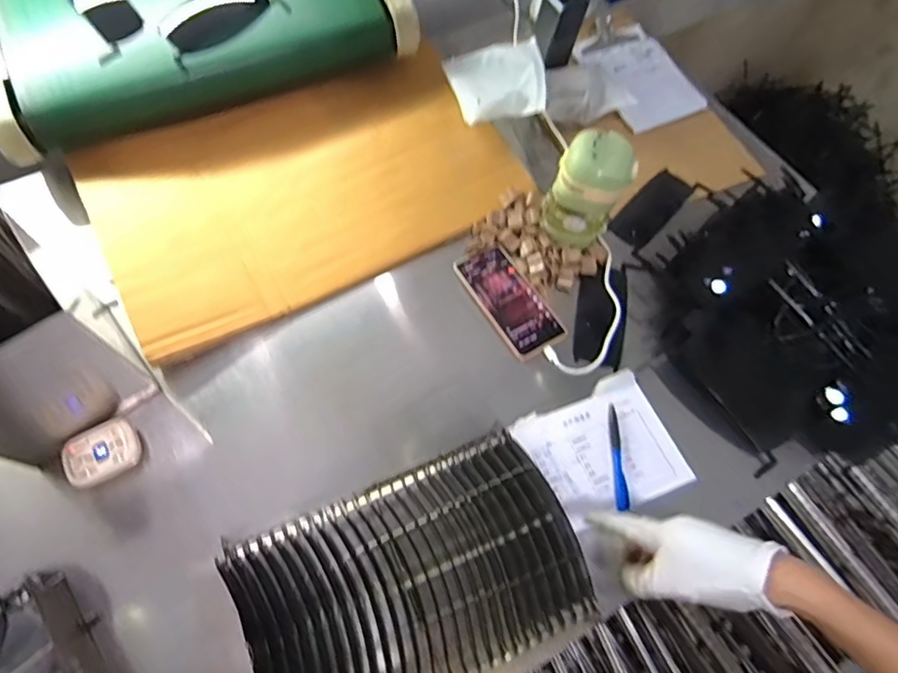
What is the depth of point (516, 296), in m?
0.69
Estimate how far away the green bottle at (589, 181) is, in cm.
67.7
